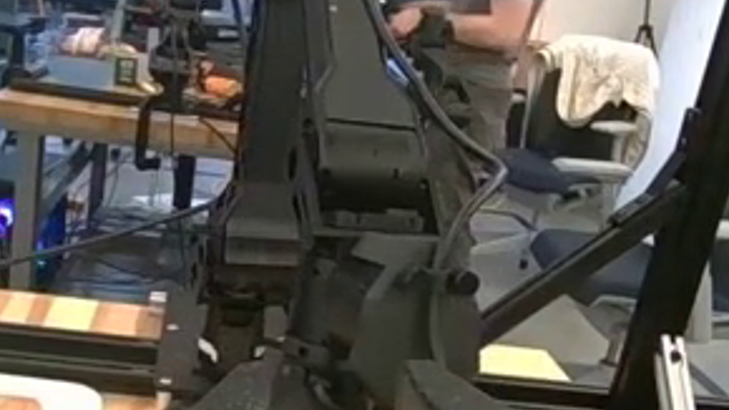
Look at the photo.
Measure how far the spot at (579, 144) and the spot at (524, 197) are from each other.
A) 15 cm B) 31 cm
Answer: B
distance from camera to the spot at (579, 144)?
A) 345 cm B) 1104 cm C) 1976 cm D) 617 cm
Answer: A
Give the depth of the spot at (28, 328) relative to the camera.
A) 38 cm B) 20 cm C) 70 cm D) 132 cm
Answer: C
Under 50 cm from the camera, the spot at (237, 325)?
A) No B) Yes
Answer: A
